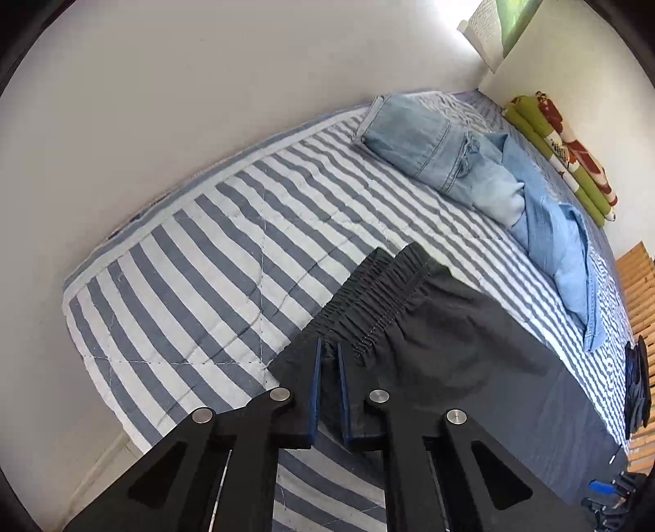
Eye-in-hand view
Along the viewing direction, how far away is the spot at (265,64) (centimeters)? Round it. Don't use digits.
Answer:
Eighteen centimetres.
Range to the spot at (471,309) (centimeters)? Round it. Don't use digits.
Answer:
Twenty centimetres.
Depth check: is the spot at (236,338) in front of the spot at (532,215) from the camera's point of view?
Answer:
Yes.
Tell me the distance from the viewpoint to the spot at (120,259). (Unit: centimeters) Round it. Don't use digits.
Answer:
Fifteen centimetres.
How far would I have to move to get from the spot at (236,338) to the spot at (488,149) in a straight line (centimeters)? Round it. Don't use digits.
Answer:
Forty-eight centimetres.
hey which is further back, the spot at (488,149) or the spot at (252,291)
Answer:
The spot at (488,149).
What's the 3D distance the spot at (252,291) to the spot at (532,215) (centimeters)? Round it. Don't use digits.
Answer:
Thirty-nine centimetres.
